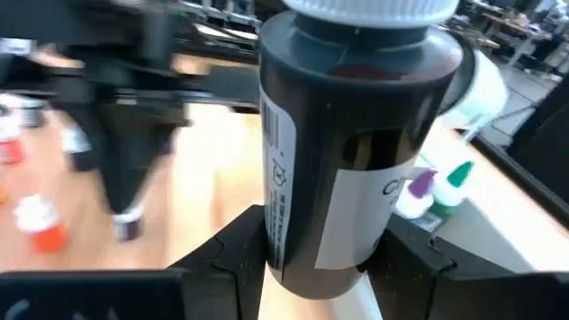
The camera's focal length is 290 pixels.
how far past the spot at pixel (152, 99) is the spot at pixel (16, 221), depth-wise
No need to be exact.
2 inches

